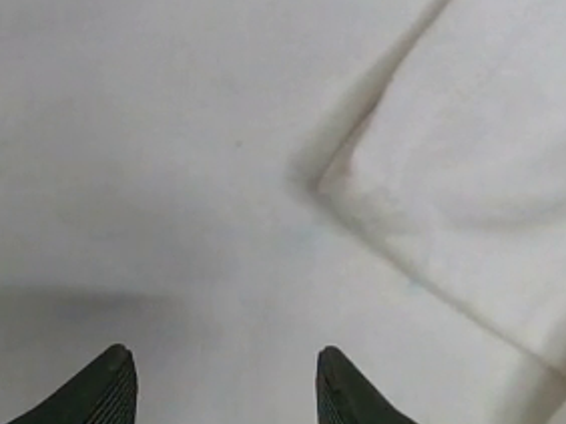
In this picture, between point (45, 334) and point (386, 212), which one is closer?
point (45, 334)

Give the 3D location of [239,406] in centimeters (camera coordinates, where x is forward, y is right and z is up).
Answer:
(18.6, -1.0, -4.7)

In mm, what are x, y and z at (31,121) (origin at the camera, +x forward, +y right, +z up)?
(153, -49, 18)

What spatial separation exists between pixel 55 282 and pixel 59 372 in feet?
0.066

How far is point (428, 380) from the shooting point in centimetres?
21.1

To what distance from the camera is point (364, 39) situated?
0.183 metres

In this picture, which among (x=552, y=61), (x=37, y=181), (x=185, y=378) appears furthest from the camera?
(x=552, y=61)

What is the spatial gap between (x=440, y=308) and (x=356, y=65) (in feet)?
0.225

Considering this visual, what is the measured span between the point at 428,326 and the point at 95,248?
0.301 ft

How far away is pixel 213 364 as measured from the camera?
0.181 m

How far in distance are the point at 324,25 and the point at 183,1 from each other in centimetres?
3.3

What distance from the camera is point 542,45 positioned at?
20.6 centimetres

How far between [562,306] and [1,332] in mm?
155

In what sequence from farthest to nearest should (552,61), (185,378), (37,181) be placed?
(552,61)
(185,378)
(37,181)

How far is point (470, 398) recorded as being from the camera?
219 mm

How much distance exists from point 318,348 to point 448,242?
1.75 inches

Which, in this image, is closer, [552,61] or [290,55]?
[290,55]

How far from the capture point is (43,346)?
0.533 feet

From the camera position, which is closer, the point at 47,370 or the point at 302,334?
the point at 47,370

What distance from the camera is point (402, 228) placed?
0.197m

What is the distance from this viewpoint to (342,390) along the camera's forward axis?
117mm

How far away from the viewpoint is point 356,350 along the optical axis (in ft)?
0.650

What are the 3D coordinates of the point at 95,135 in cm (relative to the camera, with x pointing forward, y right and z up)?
(15.9, -3.8, 1.5)
